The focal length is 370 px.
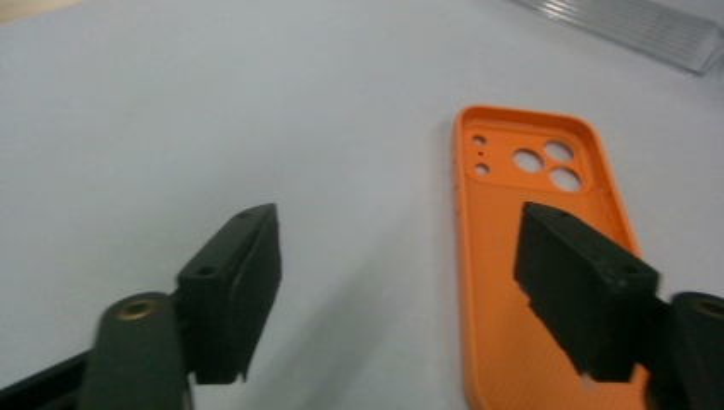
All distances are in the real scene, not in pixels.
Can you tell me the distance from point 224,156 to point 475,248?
13.0 centimetres

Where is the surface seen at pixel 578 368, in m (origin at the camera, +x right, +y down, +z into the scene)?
(0.044, 0.033, 0.075)

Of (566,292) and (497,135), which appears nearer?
(566,292)

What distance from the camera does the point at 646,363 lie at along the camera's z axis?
0.067m

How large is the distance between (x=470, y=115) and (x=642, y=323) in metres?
0.154

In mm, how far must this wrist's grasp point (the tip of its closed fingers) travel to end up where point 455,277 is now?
56

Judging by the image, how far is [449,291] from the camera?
15.2 cm

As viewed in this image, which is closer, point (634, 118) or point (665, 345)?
point (665, 345)

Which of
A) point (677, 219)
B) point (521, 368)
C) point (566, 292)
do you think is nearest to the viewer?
point (566, 292)

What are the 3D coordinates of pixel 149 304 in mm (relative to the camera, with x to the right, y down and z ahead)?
(-37, 17, 64)

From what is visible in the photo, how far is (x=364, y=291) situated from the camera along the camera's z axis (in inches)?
5.90

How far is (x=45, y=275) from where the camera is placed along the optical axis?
5.73 inches

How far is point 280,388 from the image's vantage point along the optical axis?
0.417 feet

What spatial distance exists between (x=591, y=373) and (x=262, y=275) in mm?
71

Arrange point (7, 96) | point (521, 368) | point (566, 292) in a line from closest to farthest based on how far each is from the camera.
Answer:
point (566, 292), point (521, 368), point (7, 96)

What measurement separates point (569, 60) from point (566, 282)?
0.243 metres

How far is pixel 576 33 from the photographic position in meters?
0.286

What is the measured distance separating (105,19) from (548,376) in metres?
0.336

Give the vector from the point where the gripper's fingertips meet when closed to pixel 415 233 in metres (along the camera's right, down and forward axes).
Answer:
(0.014, 0.005, 0.054)

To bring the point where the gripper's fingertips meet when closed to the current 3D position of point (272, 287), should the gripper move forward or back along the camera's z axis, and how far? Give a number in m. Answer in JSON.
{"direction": "back", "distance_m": 0.022}

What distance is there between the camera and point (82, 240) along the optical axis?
156 millimetres

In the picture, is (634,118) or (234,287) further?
(634,118)

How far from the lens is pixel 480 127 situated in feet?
0.678

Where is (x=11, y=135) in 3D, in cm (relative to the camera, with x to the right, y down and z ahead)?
(-17.9, -3.5, 18.7)

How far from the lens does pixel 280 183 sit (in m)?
0.180

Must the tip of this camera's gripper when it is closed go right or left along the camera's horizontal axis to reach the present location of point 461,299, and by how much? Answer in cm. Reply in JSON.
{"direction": "right", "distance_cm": 3.0}
